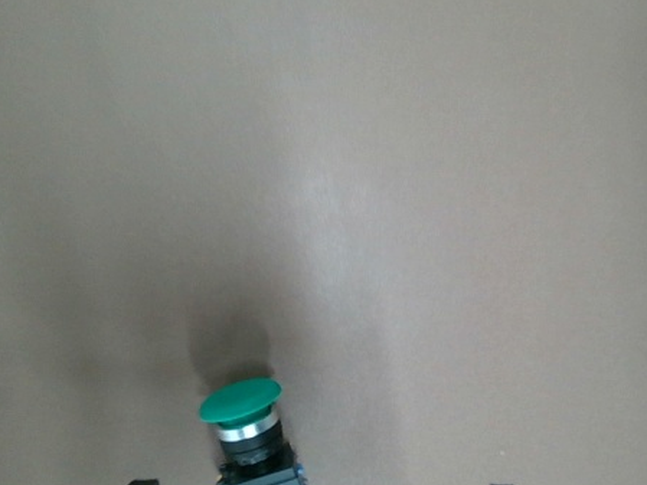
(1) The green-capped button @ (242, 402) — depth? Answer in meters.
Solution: About 0.250 m.
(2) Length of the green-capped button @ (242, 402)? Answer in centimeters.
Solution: About 3.7 cm.
